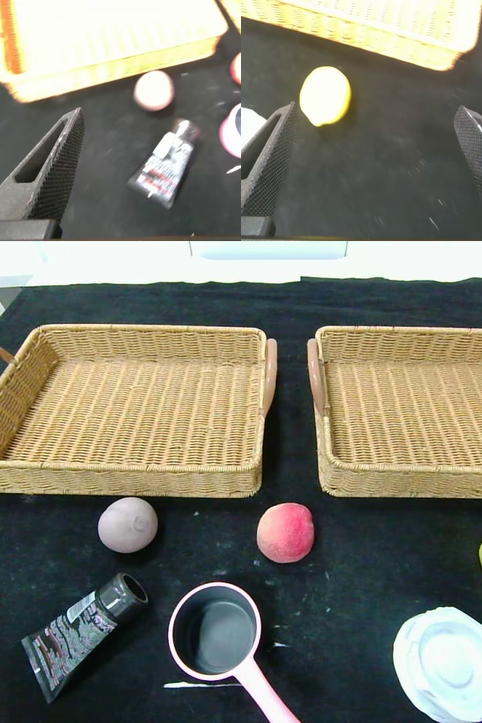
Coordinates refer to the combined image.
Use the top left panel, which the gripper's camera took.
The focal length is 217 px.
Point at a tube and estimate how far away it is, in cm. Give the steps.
Location: (165, 167)
Edge pixels: (147, 197), (193, 124)
Span in pixels = sqrt((193 - 147)^2 + (197 - 124)^2) = 86 px
Physical span: about 13.2 cm
Distance = focal length * physical span / span in pixels = 217 * 13.2 / 86 = 33.3 cm
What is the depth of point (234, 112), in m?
0.342
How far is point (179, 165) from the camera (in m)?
0.329
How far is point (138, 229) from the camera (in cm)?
31.3
